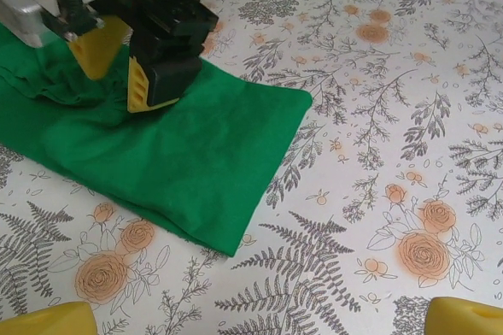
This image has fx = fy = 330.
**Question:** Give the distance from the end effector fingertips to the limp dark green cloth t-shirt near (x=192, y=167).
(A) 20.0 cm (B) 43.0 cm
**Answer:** (A) 20.0 cm

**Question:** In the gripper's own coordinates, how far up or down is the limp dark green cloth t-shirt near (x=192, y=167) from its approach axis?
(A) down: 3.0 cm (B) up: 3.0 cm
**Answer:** (A) down: 3.0 cm

